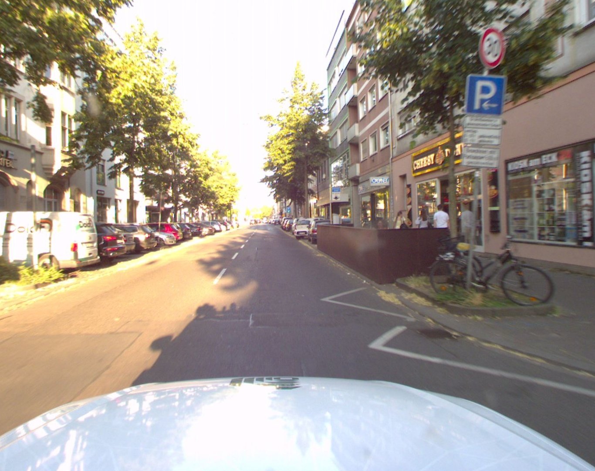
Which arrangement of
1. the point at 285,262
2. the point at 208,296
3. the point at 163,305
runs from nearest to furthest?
the point at 163,305 → the point at 208,296 → the point at 285,262

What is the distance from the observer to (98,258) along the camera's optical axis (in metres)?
13.1

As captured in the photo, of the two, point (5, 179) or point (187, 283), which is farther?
point (5, 179)

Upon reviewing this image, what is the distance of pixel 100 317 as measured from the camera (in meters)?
6.59

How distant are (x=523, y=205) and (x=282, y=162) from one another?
81.9 ft

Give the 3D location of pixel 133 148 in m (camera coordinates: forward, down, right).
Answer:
(22.59, -4.81, -9.23)

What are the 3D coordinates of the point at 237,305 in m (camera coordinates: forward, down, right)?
(7.35, 1.19, -1.09)

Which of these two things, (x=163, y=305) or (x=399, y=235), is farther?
(x=399, y=235)

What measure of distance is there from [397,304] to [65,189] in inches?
941

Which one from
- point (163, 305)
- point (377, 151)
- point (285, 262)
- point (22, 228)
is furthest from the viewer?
point (377, 151)

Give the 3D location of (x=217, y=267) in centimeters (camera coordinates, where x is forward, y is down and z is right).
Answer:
(1293, 95, -253)

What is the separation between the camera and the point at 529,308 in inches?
261

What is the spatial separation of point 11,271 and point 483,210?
1356 centimetres

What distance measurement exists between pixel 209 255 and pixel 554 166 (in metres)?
12.4

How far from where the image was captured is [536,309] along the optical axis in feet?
21.8

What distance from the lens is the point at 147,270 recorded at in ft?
42.6

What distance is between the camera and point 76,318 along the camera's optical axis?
6.54m

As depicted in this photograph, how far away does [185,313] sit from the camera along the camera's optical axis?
6.78m

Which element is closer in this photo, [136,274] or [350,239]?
[136,274]

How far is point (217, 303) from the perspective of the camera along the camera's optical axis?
7552 millimetres

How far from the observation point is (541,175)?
1118 centimetres

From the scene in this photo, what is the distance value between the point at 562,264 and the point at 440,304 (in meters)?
5.13

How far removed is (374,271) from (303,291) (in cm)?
232
